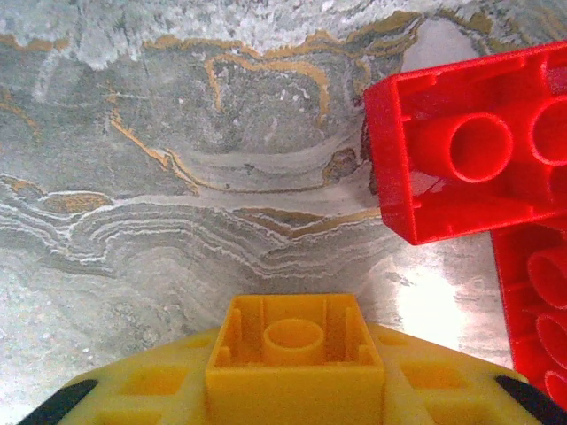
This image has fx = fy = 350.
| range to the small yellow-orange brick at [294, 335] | 0.079 m |
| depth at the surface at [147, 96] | 0.080 m |
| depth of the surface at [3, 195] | 0.083 m |
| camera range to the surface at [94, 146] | 0.082 m |
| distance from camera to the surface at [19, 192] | 0.083 m |
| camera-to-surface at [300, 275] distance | 0.091 m |
